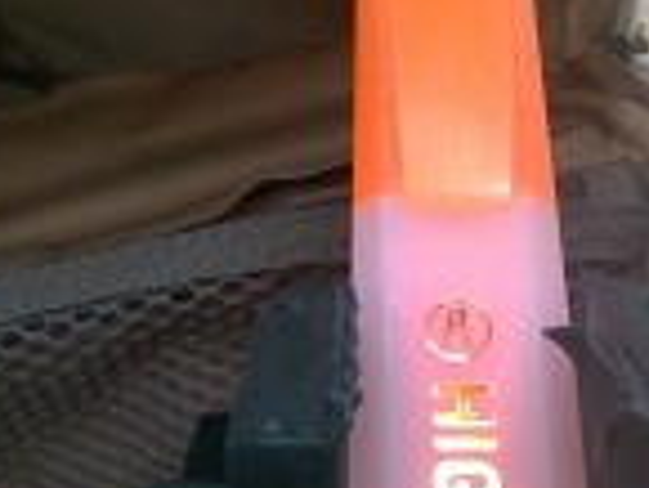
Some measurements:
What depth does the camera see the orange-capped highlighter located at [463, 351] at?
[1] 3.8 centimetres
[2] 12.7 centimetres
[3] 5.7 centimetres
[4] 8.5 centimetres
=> [4]
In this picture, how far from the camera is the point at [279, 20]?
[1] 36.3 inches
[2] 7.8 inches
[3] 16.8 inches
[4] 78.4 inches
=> [2]
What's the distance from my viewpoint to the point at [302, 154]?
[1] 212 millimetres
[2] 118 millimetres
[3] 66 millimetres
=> [1]
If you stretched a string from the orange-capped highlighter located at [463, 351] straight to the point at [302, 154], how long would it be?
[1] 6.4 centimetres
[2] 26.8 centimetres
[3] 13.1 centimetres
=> [3]
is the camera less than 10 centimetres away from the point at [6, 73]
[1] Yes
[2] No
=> [2]
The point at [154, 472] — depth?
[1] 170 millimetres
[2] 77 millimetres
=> [1]
